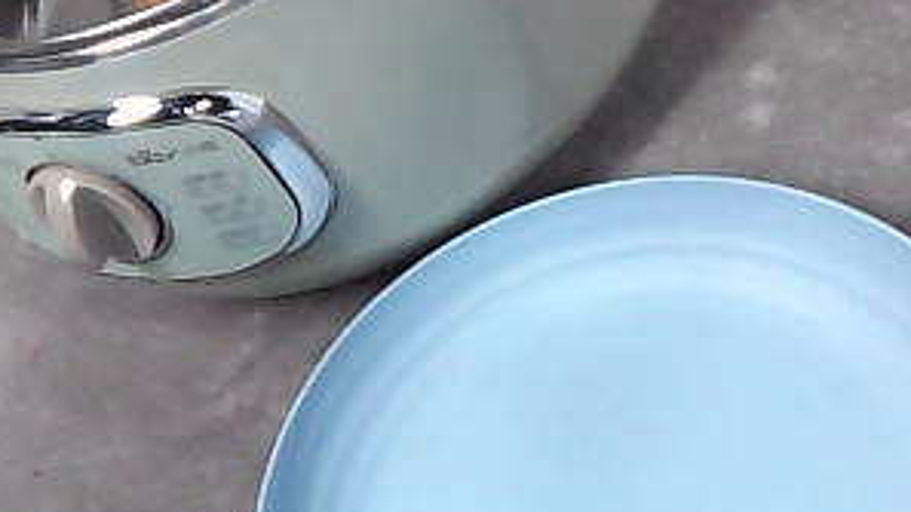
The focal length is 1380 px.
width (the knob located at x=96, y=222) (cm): 4.2
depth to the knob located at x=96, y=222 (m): 0.382
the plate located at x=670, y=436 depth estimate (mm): 374
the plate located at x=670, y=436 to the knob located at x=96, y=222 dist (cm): 16.7
